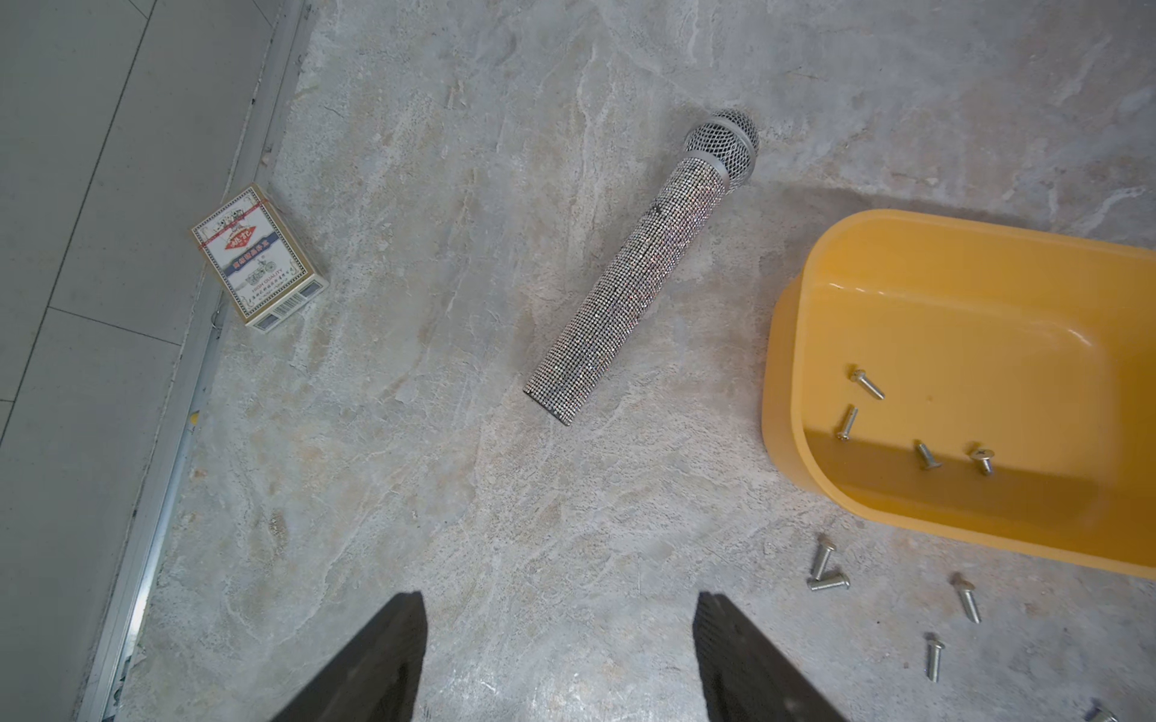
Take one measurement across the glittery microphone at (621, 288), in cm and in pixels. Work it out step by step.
Physical size ≈ 21.9 cm
Edge pixels: (539, 403), (747, 115)
Apparent size = √((747 − 539)² + (403 − 115)²) = 355 px
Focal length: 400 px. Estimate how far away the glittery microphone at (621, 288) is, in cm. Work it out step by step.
Depth = focal length × physical size ÷ apparent size = 400 × 21.9 ÷ 355 = 24.7 cm
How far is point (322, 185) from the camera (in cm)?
31.5
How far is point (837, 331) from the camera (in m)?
0.279
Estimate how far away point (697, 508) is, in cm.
26.7
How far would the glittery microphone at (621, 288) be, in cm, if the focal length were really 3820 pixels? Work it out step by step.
Depth = focal length × physical size ÷ apparent size = 3820 × 21.9 ÷ 355 = 235.7 cm
